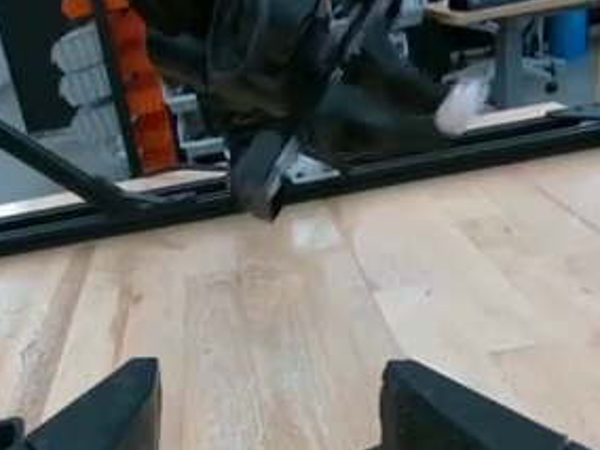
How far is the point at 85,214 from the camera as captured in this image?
717mm

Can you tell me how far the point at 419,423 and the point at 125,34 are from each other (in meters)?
2.375

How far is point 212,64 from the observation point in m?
0.415

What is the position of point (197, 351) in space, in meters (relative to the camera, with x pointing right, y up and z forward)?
(-0.072, -0.088, 0.469)

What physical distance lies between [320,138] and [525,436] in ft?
1.105

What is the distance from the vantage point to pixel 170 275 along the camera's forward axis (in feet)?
1.933

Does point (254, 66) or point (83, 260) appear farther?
point (83, 260)

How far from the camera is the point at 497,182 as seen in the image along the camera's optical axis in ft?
2.241

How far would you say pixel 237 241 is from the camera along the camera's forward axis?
0.638 meters

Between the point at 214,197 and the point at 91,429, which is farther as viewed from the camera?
the point at 214,197

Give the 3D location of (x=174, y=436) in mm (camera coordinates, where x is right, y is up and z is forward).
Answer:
(-73, -123, 387)

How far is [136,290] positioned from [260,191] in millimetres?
229

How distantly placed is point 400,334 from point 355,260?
0.118 meters

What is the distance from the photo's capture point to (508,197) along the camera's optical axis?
25.43 inches

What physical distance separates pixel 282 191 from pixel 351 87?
2.99 inches

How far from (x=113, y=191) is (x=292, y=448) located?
40.1 cm

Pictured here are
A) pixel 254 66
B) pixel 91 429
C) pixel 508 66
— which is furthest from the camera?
pixel 508 66

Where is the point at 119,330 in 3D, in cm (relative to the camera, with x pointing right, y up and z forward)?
(-13.9, -8.1, 51.1)

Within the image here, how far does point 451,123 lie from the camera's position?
15.58 inches

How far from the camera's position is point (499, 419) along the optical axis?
0.276 ft

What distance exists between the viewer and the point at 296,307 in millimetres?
510

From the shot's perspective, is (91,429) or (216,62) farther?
(216,62)

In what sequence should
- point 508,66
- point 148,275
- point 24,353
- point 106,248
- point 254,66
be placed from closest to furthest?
1. point 254,66
2. point 24,353
3. point 148,275
4. point 106,248
5. point 508,66
